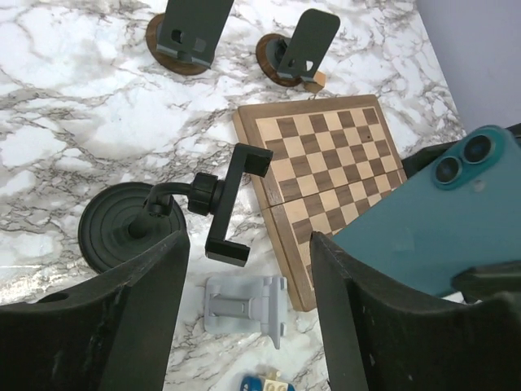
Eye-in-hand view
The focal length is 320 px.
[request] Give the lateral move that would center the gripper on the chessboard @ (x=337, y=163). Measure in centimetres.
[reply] right: 12.1 cm
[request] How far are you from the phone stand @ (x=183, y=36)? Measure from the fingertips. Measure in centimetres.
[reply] roughly 32.9 cm
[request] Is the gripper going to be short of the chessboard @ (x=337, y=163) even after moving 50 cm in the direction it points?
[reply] no
